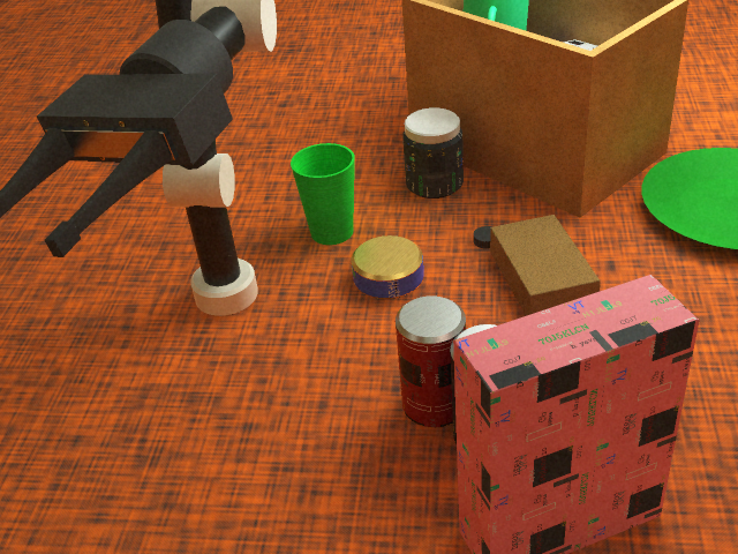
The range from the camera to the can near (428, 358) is 83cm.
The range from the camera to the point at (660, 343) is 65cm.
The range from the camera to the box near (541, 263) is 102cm.
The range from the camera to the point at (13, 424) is 95cm.
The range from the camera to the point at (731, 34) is 151cm.
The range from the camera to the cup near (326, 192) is 108cm.
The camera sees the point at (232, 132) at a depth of 139cm.
